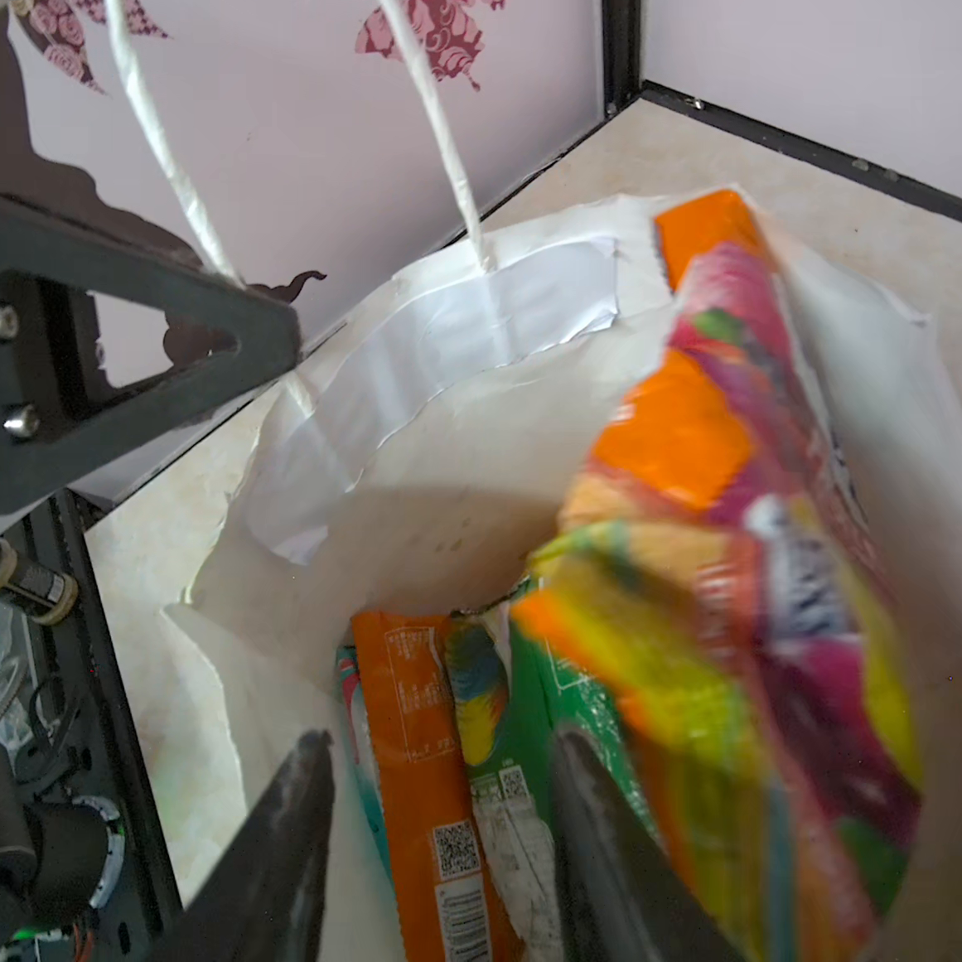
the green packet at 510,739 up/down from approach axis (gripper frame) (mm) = down 82
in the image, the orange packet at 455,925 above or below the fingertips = below
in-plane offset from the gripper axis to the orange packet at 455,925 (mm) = right 5 and down 136
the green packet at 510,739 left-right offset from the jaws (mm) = right 24
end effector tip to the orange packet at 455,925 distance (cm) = 14
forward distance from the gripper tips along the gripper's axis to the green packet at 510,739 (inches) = 3
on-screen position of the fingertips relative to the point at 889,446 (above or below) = below
